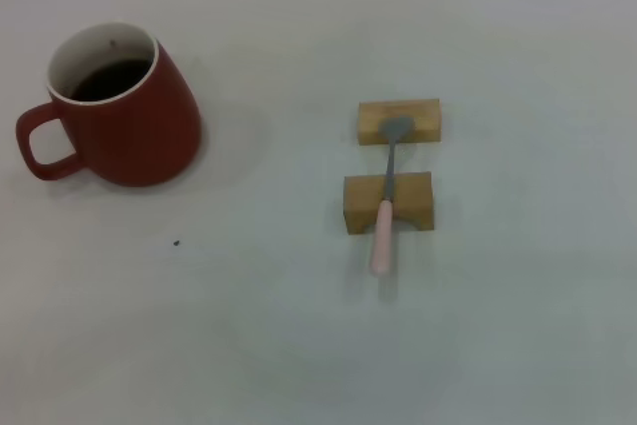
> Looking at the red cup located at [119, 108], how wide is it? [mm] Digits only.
105
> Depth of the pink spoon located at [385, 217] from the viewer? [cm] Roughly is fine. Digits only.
55
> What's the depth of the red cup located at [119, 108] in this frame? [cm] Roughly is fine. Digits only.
54
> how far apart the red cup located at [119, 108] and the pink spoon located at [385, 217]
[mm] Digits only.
189
